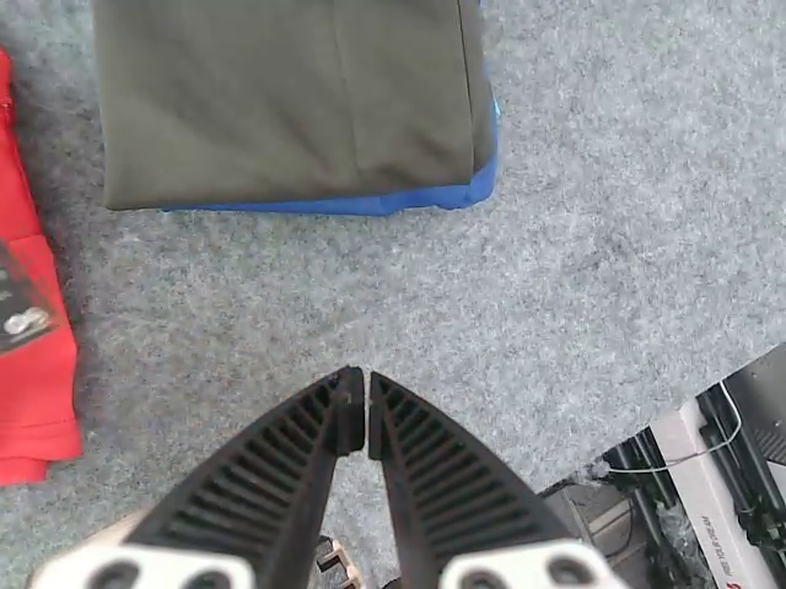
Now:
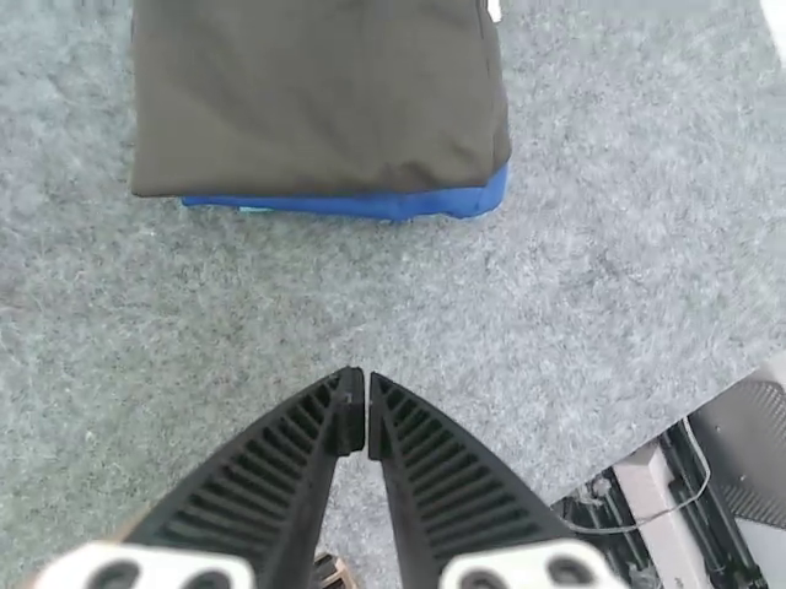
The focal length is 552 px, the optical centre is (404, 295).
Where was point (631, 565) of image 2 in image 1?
[659, 503]
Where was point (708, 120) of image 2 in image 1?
[735, 80]
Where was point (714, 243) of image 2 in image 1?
[736, 215]
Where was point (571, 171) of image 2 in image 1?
[576, 146]
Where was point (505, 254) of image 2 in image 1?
[503, 239]
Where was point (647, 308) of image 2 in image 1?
[658, 288]
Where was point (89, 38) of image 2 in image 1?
[58, 39]
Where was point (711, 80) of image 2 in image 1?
[742, 32]
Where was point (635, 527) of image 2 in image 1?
[664, 467]
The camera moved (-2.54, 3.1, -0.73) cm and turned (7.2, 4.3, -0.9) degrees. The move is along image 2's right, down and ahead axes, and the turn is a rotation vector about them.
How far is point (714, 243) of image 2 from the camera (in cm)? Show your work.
In image 1: (736, 215)
Lens distortion: small
With the camera's turn undone = (736, 215) rotated by (-7.2, -4.3, 0.9) degrees = (680, 291)
Parallax in y = 291 - 243 = 48 px
Pixels from centre = 291 - 295 = -4 px
Depth = (focal length * move down - pixels from centre * move ahead) / parallax = (552 * 3.1 - (-4) * (-0.73)) / 48 = (1711.2 - 2.92) / 48 = 1708.28 / 48 = 35.6 cm
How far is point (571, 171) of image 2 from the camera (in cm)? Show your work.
In image 1: (576, 146)
Lens distortion: small
With the camera's turn undone = (576, 146) rotated by (-7.2, -4.3, 0.9) degrees = (529, 223)
Parallax in y = 223 - 171 = 52 px
Pixels from centre = 223 - 295 = -72 px
Depth = (focal length * move down - pixels from centre * move ahead) / parallax = (552 * 3.1 - (-72) * (-0.73)) / 52 = (1711.2 - 52.56) / 52 = 1658.64 / 52 = 31.9 cm
